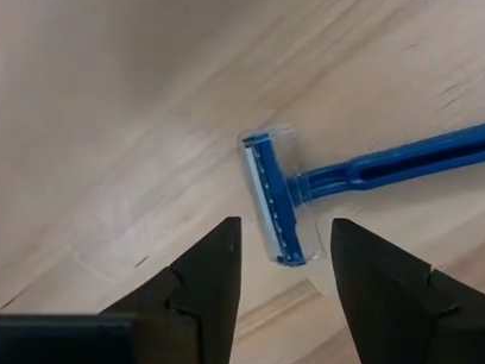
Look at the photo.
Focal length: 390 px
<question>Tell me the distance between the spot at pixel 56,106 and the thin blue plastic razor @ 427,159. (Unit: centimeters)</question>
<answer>11.9 cm</answer>
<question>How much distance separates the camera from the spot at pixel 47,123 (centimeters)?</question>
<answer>13.0 cm</answer>
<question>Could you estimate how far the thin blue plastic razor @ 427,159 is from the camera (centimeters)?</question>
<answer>11.3 cm</answer>
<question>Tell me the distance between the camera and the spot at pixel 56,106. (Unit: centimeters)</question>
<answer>12.7 cm</answer>
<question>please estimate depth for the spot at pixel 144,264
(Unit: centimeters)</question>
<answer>15.1 cm</answer>
